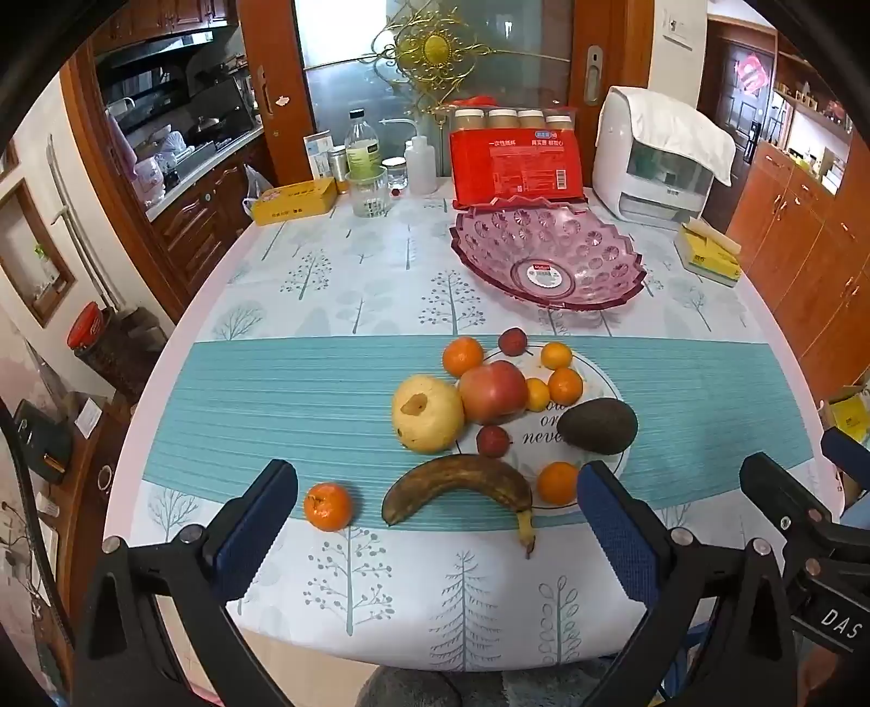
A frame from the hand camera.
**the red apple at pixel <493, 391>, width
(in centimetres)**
Something like 6.3 centimetres.

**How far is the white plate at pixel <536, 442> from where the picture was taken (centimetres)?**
I'd say 32.1 centimetres.

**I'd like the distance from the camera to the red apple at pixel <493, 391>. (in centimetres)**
That's 29.6 centimetres.

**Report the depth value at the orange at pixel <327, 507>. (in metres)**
About 0.258 metres from the camera.

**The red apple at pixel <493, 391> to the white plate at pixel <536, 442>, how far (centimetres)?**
~7.8 centimetres

